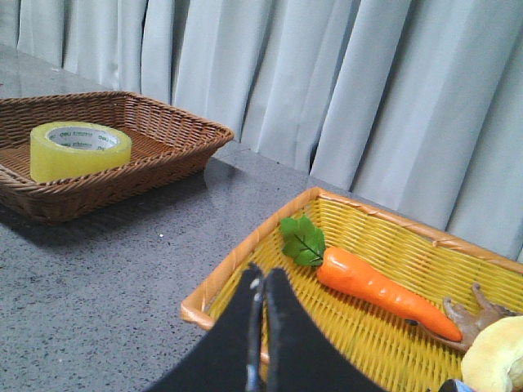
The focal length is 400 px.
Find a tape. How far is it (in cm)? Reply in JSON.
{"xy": [68, 149], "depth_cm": 43.3}
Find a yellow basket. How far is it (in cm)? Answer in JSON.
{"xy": [431, 261], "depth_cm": 43.8}
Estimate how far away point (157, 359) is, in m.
0.297
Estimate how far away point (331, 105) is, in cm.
65.4
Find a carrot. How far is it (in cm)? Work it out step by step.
Location: (341, 271)
Opposite edges: (281, 228), (436, 333)
Apparent span = √((436 - 281)² + (333 - 228)²) = 187 px
True span ≈ 16.8 cm
Depth = focal length · true span / apparent span = 400 · 16.8 / 187 = 35.9 cm
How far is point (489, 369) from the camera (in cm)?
31.2
